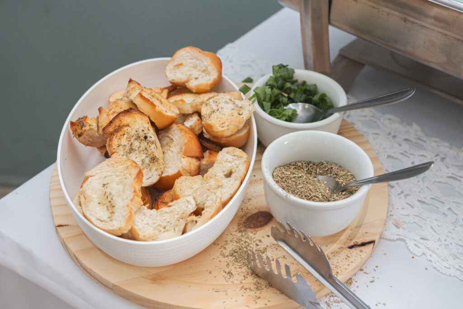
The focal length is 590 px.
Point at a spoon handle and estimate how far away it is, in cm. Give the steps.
Position in the image: (393, 175)
Opposite edges: (340, 188), (432, 165)
Apparent span = √((432 - 340)² + (188 - 165)²) = 95 px
Physical span ≈ 8.1 cm
Depth = focal length · physical span / apparent span = 590 · 8.1 / 95 = 50.3 cm
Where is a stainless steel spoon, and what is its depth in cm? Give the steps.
Position in the image: (318, 115)
Opposite edges: (291, 119), (413, 92)
Apparent span = √((413 - 291)² + (119 - 92)²) = 125 px
Physical span ≈ 12.7 cm
Depth = focal length · physical span / apparent span = 590 · 12.7 / 125 = 59.9 cm
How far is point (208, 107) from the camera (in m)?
0.575
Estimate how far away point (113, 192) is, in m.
0.495
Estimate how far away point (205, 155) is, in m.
0.568
